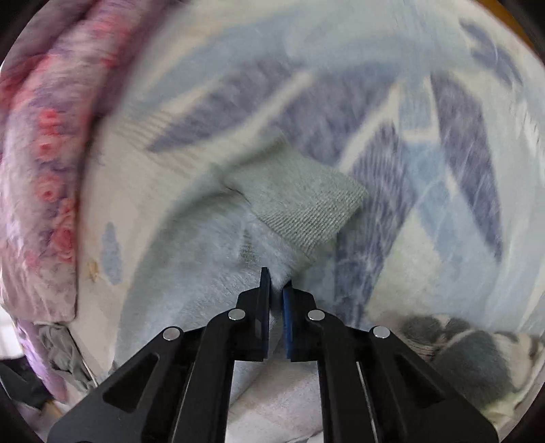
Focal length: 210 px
Operator: What's the as-the-crow-flies distance from the surface at 337,91 to the surface at 175,166, in inches?
Robot: 6.3 inches
Operator: From the camera's point of view, is the surface at 385,102 or the surface at 230,86 farther away?
Robot: the surface at 230,86
Operator: Which would the camera see as farther away: the surface at 417,179 or the surface at 175,166?
Robot: the surface at 175,166
Operator: Which is farther from the spot the photo was taken from, the surface at 154,167 or the surface at 337,136?
Robot: the surface at 154,167
Operator: Camera distance of the surface at 337,91, in inches?
Robot: 6.0 inches
